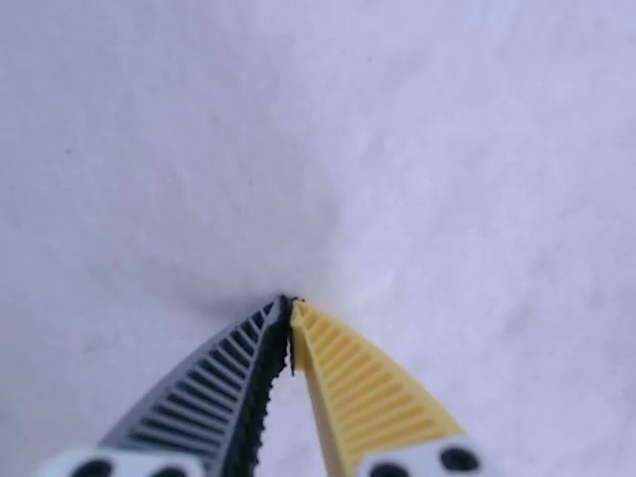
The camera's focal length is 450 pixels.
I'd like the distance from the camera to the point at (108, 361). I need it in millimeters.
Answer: The camera is 125 millimeters from the point at (108, 361).
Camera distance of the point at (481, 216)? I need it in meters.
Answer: 0.120 meters from the camera.
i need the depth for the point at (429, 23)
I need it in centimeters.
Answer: About 10.9 centimeters from the camera.
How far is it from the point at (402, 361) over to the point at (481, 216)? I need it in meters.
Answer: ~0.046 meters
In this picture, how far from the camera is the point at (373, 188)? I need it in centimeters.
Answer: The point at (373, 188) sits about 11.7 centimeters away.
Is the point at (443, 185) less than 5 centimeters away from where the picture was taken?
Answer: no
